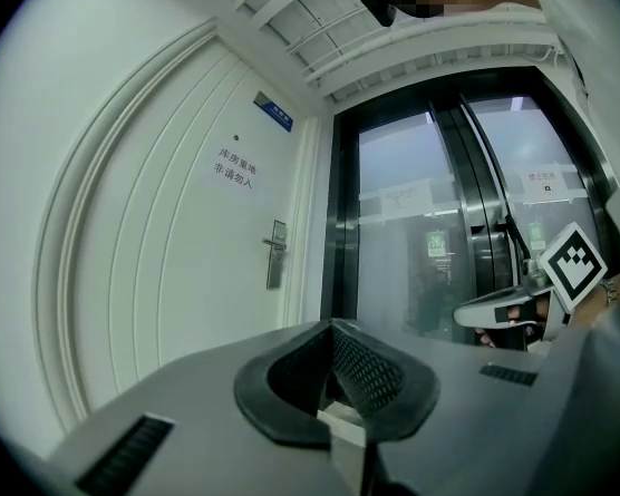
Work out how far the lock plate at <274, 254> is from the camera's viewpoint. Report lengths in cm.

81.9

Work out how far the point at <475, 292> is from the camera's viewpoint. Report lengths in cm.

57.2

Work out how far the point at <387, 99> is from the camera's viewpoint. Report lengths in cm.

104.8

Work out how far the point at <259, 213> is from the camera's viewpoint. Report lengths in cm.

77.7

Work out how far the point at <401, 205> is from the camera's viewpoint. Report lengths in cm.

94.1

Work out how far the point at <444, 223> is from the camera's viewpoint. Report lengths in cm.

75.2

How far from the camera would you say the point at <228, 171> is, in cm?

65.5

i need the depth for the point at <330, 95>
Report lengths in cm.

135.1

